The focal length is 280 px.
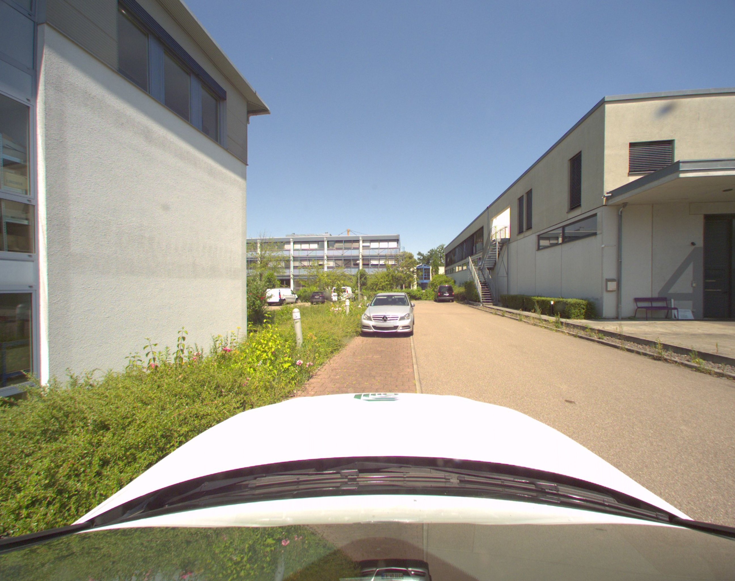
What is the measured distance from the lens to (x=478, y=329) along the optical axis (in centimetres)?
1045

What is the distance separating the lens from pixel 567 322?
10.3 meters

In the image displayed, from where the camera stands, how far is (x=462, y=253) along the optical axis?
4073 cm

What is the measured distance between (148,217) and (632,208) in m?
17.0

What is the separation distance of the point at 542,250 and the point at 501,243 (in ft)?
23.2

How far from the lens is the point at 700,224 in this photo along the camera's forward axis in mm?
11088

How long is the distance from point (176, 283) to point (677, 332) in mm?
14640

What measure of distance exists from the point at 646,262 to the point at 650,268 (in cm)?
28

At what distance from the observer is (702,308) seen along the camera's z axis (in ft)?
36.5

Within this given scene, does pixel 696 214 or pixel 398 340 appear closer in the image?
pixel 398 340

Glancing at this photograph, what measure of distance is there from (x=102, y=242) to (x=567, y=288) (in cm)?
1782

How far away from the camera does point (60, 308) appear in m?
5.09

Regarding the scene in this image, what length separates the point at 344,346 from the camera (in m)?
7.36

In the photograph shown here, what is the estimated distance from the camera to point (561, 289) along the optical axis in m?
14.7

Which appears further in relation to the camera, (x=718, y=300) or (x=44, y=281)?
(x=718, y=300)

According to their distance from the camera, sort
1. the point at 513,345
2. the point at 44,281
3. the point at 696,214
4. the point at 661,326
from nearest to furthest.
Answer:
the point at 44,281, the point at 513,345, the point at 661,326, the point at 696,214

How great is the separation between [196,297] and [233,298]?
166cm

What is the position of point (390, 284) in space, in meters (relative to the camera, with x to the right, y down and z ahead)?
(2.26, -0.48, 35.09)

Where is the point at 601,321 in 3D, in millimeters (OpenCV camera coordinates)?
(8907, 1264, 10689)

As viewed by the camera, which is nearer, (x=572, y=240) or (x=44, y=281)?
(x=44, y=281)

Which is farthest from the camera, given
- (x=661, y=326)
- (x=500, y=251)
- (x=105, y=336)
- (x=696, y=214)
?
(x=500, y=251)

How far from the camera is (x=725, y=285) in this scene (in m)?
11.3

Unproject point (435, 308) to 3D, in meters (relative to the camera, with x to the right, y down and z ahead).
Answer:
(5.10, 1.58, 22.38)
